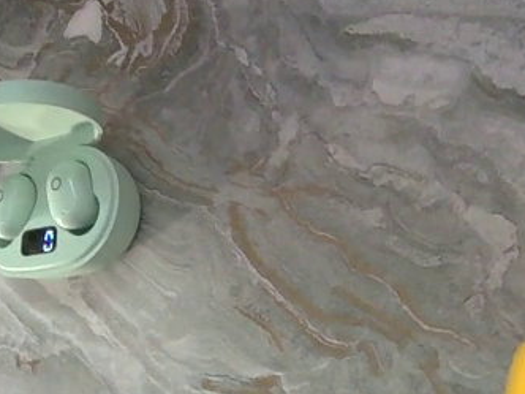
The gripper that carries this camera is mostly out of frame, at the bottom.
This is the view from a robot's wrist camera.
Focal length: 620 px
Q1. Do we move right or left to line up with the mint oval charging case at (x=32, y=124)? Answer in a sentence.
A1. To center on the mint oval charging case at (x=32, y=124), the arm must translate left.

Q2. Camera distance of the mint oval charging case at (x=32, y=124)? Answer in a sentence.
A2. The mint oval charging case at (x=32, y=124) is at a depth of 8.1 inches.

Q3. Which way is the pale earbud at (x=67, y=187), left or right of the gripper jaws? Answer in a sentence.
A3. To reach the pale earbud at (x=67, y=187), the hand has to go left.

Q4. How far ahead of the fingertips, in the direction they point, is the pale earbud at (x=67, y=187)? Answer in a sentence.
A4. The fingertips would draw level with the pale earbud at (x=67, y=187) after a forward move of 3.7 inches.

